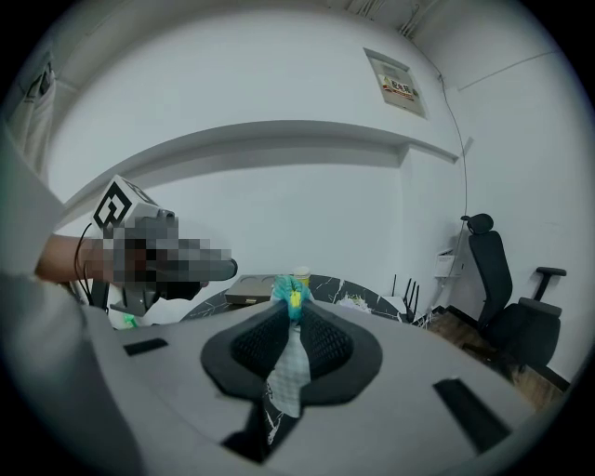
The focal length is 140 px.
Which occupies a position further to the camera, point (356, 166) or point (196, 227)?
point (356, 166)

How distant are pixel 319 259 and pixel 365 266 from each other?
1.083 feet

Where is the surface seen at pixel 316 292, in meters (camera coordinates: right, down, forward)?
(0.083, 0.260, 0.594)

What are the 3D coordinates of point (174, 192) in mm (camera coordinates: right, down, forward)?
(-699, -233, 625)

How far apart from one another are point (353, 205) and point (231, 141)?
0.772 meters

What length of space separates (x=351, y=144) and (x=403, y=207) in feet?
1.757

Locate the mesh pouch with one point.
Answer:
[290,367]

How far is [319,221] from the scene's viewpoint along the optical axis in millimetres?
764

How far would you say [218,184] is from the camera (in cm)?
66.1

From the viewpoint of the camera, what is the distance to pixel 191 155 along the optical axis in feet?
1.995

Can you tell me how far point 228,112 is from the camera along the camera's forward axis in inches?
18.42

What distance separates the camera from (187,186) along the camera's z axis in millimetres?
634

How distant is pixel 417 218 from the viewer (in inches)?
29.24

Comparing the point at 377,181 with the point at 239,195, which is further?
the point at 377,181

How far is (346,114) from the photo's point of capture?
0.534 meters

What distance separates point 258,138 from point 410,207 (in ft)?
3.273

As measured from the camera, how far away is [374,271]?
870 millimetres
